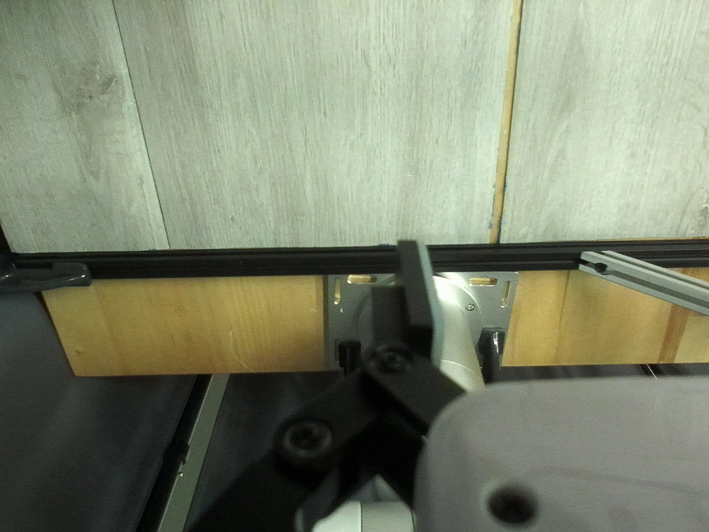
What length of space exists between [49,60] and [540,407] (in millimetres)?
485

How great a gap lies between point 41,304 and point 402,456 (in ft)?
1.821

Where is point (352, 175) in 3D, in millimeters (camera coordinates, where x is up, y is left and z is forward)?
(80, 2, 472)

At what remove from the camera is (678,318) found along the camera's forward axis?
0.540 m

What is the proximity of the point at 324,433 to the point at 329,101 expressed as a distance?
1.259 feet

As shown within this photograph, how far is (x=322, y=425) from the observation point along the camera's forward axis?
0.097 meters

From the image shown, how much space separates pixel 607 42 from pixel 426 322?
40.0 centimetres

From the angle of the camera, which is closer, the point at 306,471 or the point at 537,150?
the point at 306,471

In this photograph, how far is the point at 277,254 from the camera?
19.90 inches

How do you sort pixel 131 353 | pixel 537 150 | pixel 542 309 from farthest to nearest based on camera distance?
pixel 131 353, pixel 542 309, pixel 537 150

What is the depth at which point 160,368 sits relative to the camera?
1.927 ft

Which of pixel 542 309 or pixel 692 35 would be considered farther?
pixel 542 309

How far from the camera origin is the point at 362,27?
41.3 centimetres

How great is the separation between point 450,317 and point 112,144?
0.332 meters

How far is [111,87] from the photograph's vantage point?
1.444 feet

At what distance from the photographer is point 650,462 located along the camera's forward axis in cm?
6.8

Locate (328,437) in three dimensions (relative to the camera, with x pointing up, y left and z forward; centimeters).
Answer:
(-3.1, 0.5, 9.5)

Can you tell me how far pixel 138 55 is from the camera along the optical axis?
42.7 centimetres

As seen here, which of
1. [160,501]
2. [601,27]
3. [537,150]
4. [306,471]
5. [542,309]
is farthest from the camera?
[160,501]

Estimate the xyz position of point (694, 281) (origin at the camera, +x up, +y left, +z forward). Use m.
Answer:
(-0.013, -0.281, 0.435)

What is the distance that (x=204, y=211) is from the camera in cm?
49.2

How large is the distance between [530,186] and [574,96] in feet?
0.268

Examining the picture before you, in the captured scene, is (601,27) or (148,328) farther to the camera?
(148,328)
